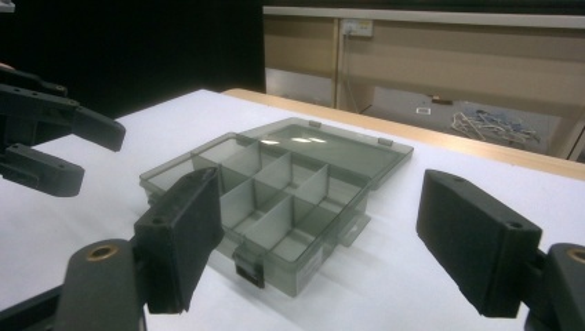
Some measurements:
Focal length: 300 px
the point at (478, 117) depth from viewpoint - 2.1 m
the point at (329, 122) to the point at (428, 66) straight line - 1.3 m
depth of the point at (327, 91) - 2.3 m
